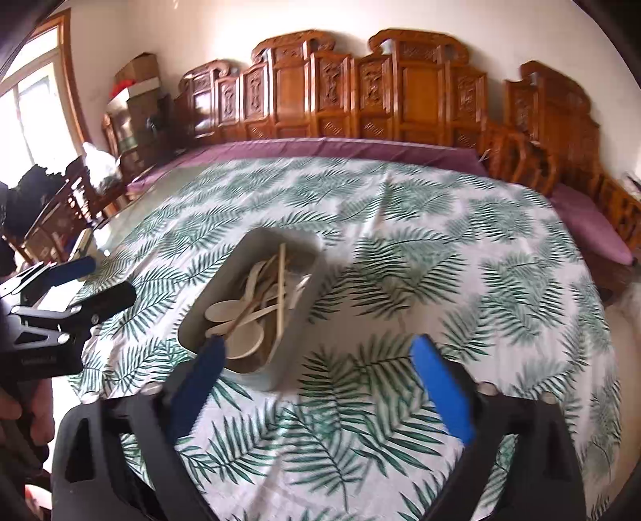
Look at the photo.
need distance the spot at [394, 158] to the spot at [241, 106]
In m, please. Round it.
approx. 1.04 m
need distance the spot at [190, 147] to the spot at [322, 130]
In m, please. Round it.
approx. 1.06 m
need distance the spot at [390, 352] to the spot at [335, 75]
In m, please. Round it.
approx. 1.34 m
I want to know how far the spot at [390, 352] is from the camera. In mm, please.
approx. 255 mm
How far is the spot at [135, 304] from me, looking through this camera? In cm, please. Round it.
approx. 34 cm
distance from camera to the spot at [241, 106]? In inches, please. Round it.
approx. 51 in
